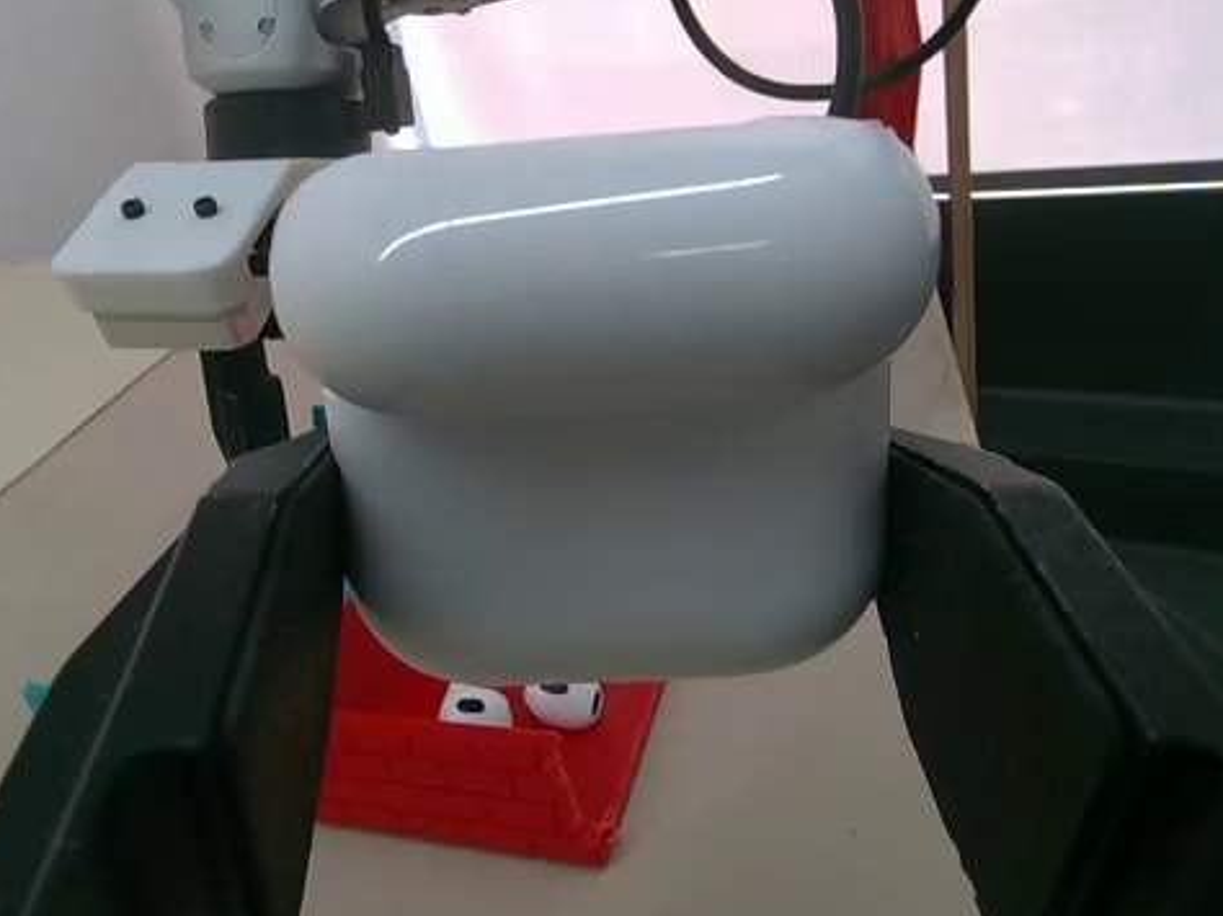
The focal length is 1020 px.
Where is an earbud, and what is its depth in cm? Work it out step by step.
Position in the image: (571, 708)
Opposite edges: (527, 706), (602, 706)
Apparent size = 602 - 527 = 75 px
True size ~ 1.7 cm
Distance from the camera = focal length * true size / apparent size = 1020 * 1.7 / 75 = 23.1 cm
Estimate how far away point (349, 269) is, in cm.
7.5
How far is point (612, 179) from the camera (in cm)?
7.5
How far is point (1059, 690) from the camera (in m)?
0.063
